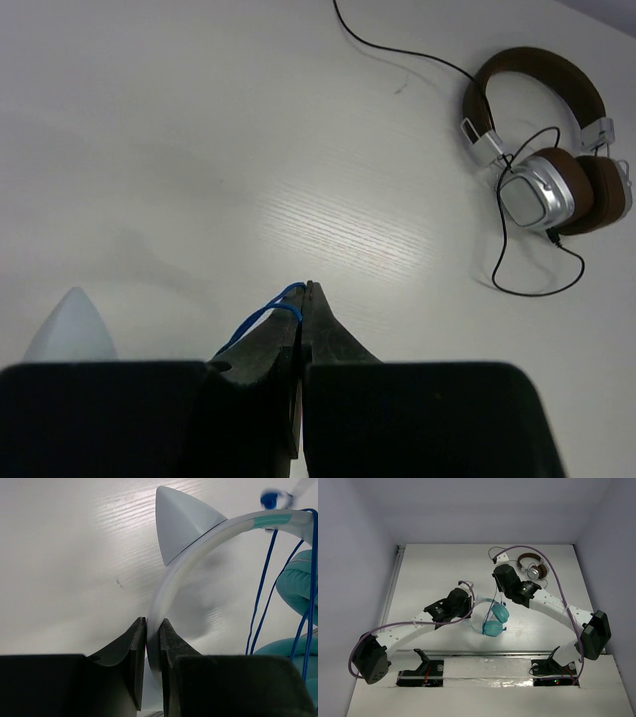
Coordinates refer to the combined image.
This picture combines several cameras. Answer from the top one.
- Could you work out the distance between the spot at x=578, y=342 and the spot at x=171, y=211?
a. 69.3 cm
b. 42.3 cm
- b. 42.3 cm
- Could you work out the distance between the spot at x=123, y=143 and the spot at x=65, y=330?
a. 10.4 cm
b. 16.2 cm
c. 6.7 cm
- b. 16.2 cm
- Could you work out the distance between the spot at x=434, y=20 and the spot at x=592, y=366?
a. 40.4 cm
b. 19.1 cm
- a. 40.4 cm
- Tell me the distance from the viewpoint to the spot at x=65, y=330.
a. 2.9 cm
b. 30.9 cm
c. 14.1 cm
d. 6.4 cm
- b. 30.9 cm
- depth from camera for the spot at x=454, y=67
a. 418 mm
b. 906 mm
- a. 418 mm
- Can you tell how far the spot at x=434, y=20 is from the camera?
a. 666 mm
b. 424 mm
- b. 424 mm
